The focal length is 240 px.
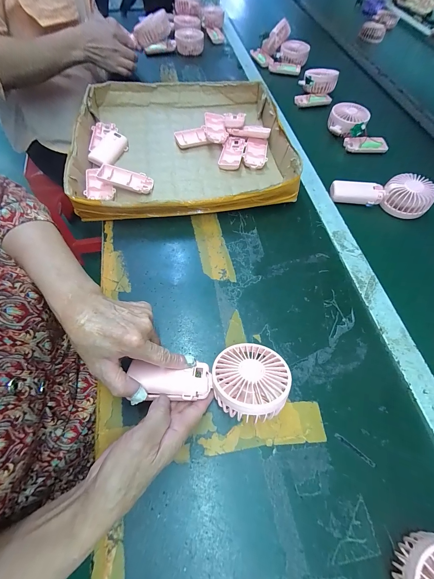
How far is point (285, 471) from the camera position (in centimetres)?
27.7

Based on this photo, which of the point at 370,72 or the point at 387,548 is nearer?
the point at 387,548

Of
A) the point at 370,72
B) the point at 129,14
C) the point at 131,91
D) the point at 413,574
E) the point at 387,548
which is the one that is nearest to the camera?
the point at 413,574

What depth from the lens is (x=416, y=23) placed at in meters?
1.126

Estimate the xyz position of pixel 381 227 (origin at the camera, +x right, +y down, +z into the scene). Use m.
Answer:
(0.389, -0.146, 0.578)

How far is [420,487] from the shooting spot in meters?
0.276

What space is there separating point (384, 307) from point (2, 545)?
0.510 m

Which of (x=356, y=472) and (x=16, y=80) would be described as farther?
(x=16, y=80)

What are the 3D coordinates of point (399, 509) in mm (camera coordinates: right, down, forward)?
(199, 240, 267)

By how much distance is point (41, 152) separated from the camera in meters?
0.775

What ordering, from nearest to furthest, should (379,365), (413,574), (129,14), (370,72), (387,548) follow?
(413,574), (387,548), (379,365), (370,72), (129,14)

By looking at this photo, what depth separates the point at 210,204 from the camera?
41.3cm

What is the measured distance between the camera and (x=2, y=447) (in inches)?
7.80

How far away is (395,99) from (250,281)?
80.3cm

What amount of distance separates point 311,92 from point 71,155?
2.207 ft

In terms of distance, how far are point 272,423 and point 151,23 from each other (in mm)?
939

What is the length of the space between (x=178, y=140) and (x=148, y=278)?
0.355 metres

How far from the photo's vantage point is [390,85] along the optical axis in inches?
30.38

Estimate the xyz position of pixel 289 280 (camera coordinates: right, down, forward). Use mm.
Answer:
(119, -15, 398)

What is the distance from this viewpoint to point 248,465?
0.277 metres

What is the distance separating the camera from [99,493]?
191mm

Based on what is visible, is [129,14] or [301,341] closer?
[301,341]

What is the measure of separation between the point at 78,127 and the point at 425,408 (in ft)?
2.427
